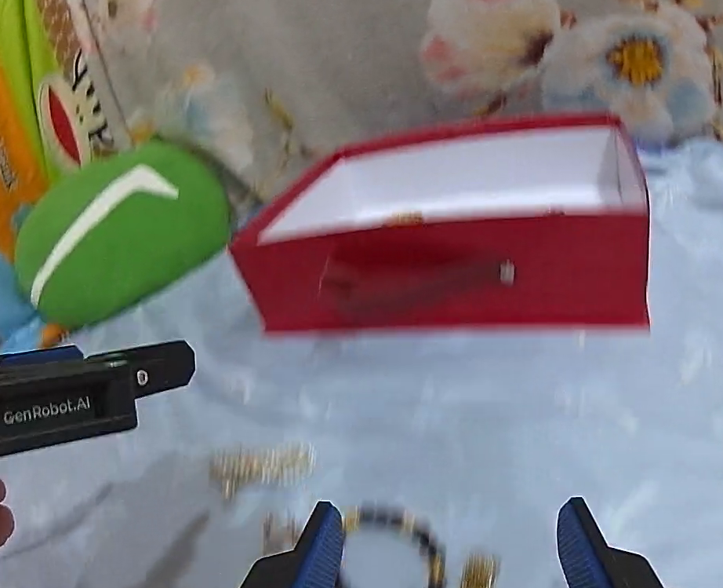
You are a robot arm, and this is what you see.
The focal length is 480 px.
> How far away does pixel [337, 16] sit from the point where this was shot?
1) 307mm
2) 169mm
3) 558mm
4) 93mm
3
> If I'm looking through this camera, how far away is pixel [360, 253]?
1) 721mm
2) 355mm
2
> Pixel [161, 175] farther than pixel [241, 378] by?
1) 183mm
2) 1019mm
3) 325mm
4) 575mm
3
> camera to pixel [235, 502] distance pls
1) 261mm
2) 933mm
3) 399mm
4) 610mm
1
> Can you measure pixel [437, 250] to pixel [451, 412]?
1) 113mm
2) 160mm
1
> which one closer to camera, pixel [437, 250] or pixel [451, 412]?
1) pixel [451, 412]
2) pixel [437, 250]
1
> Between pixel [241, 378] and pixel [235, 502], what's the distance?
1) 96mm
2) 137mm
2
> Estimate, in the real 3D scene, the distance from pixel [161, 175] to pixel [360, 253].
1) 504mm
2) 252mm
1
